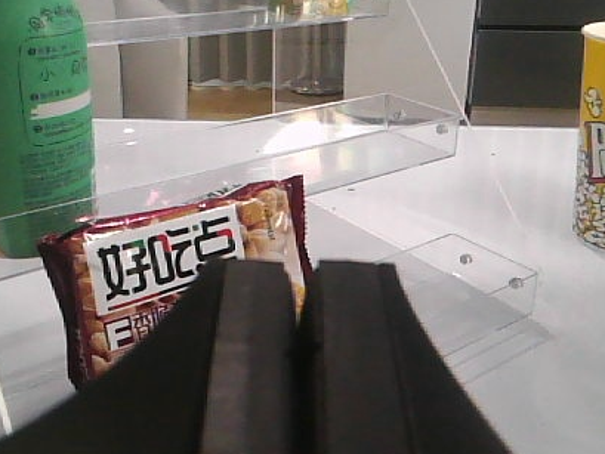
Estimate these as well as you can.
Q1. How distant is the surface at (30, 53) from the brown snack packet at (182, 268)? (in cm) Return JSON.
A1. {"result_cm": 12.3}

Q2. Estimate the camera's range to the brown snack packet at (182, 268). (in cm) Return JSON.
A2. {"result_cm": 35.8}

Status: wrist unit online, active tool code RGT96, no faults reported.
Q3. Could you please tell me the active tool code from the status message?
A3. RGT96

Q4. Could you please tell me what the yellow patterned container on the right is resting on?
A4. It is resting on the white table.

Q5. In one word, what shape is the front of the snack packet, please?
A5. Rectangular

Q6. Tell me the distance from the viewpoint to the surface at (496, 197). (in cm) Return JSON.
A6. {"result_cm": 72.0}

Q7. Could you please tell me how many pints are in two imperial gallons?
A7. 16 pints

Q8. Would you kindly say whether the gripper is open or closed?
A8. It looks closed.

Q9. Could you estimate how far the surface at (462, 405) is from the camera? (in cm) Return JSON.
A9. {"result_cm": 8.3}

